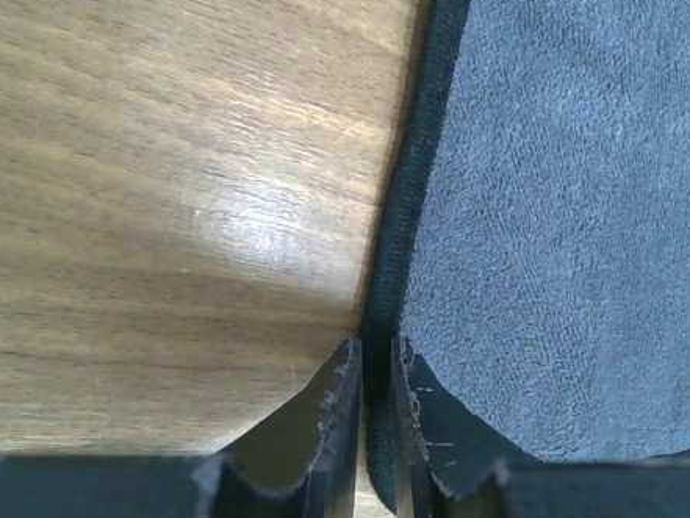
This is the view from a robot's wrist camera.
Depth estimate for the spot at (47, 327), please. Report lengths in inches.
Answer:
Its depth is about 4.6 inches.
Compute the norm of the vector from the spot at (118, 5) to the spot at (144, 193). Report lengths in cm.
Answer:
About 3.4 centimetres, straight-line.
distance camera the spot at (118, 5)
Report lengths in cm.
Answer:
It's about 11.2 centimetres away.
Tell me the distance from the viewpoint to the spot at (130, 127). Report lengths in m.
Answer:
Estimated at 0.117 metres.
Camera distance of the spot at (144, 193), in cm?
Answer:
12.1 centimetres, roughly.
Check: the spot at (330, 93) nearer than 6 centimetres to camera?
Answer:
nope
